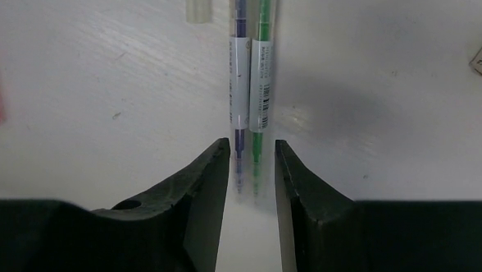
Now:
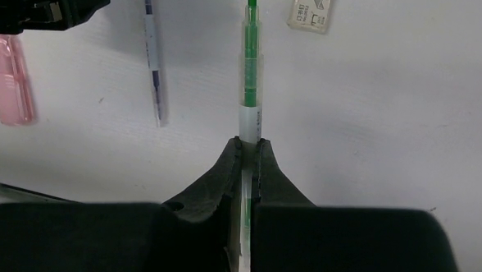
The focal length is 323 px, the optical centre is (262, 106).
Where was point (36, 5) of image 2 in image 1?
moved
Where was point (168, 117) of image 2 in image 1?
hidden
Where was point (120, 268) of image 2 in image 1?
on the gripper
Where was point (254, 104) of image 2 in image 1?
moved
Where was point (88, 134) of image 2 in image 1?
[91, 157]
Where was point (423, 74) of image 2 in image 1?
out of view
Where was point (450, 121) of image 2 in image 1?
out of view
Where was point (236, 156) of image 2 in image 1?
on the gripper
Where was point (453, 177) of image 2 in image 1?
out of view
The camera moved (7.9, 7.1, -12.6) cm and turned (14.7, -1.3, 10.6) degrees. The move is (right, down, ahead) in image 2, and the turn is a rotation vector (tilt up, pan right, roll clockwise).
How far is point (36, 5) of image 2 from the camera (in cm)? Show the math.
Same point in image 1: it moved, so can't triangulate
Estimated depth ≈ 15.7 cm
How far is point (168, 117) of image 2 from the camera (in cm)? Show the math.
Same point in image 1: hidden, so can't triangulate
Estimated depth ≈ 30.0 cm
